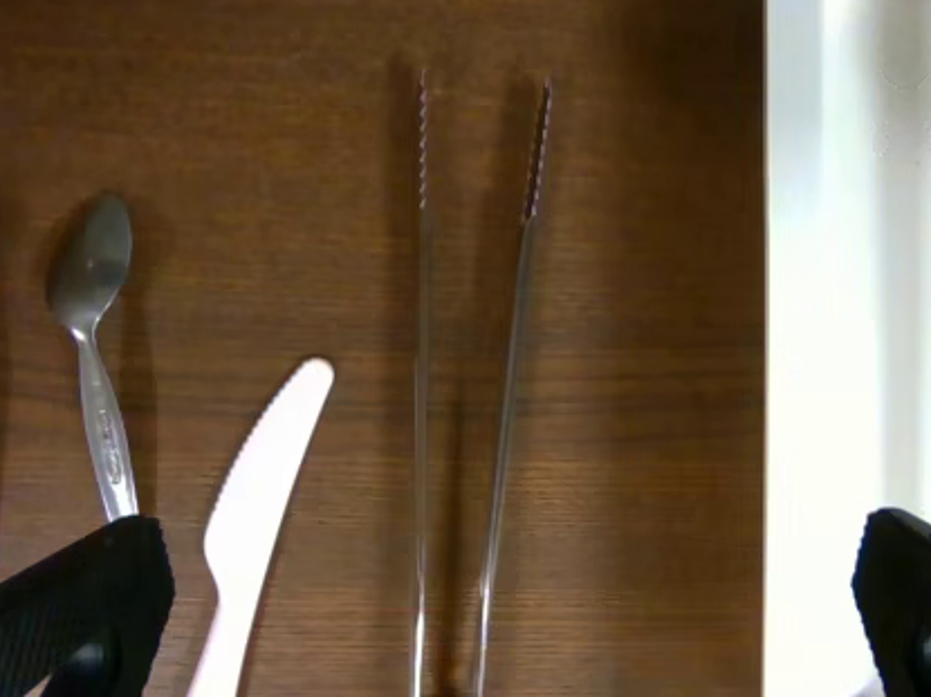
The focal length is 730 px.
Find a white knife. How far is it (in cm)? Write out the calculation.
Pixel: (250, 509)
Edge pixels: (211, 514), (278, 534)
Apparent size = √((278 - 211)² + (534 - 514)²) = 70 px
True size ≈ 2.2 cm
Distance from the camera = focal length · true size / apparent size = 730 · 2.2 / 70 = 22.9 cm
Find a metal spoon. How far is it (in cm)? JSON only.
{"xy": [95, 258], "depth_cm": 23.3}
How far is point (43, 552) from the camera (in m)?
0.23
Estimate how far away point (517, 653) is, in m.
0.24
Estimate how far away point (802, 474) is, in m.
0.20
